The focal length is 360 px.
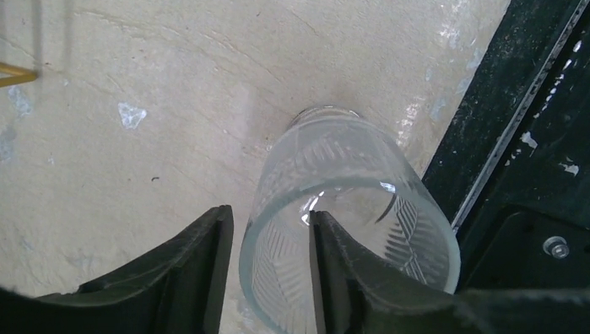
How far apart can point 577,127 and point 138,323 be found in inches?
9.27

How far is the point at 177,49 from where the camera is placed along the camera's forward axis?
198 millimetres

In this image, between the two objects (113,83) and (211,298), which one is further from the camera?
(113,83)

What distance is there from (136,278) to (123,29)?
0.546 ft

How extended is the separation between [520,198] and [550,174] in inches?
0.84

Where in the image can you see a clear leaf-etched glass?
[348, 205]

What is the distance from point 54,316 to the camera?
0.040 meters

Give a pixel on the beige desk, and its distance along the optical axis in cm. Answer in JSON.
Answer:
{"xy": [136, 53], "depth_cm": 20.0}

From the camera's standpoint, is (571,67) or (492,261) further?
(492,261)

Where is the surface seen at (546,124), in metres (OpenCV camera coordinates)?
(0.139, -0.024, 0.200)

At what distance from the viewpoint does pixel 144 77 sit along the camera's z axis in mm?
205

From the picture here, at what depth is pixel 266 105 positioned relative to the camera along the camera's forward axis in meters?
0.208

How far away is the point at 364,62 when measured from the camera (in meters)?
0.196

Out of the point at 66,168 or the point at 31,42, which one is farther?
the point at 66,168

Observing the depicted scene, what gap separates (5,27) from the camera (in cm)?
19.8

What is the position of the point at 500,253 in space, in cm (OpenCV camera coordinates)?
(12.9, 5.4, 23.0)

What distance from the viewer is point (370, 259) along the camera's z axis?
9.2 centimetres

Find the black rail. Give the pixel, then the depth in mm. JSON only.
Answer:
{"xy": [550, 104], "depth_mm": 196}

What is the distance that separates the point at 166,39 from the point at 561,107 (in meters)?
0.219

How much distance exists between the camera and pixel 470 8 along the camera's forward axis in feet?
0.602
